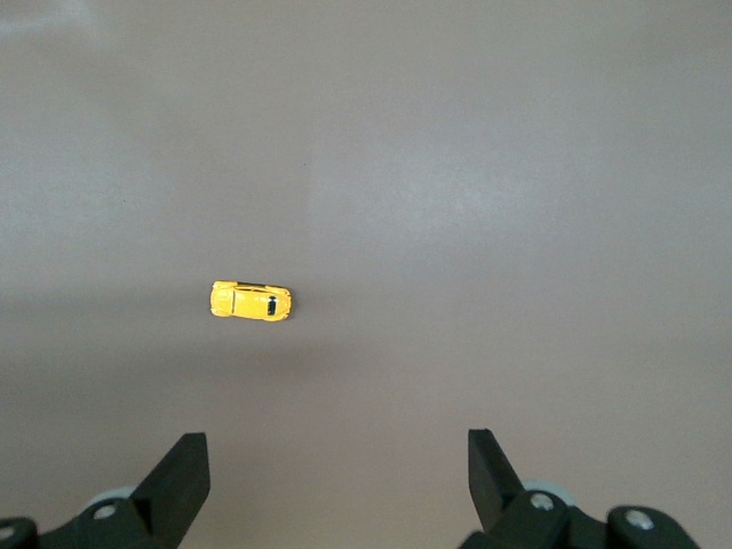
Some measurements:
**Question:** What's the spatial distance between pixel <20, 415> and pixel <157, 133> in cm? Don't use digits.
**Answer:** forty-four centimetres

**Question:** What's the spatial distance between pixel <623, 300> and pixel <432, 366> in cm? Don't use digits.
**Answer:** twenty-seven centimetres

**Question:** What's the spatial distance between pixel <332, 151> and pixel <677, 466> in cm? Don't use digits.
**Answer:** sixty-five centimetres

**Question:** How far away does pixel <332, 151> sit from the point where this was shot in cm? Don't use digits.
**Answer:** fifty-eight centimetres

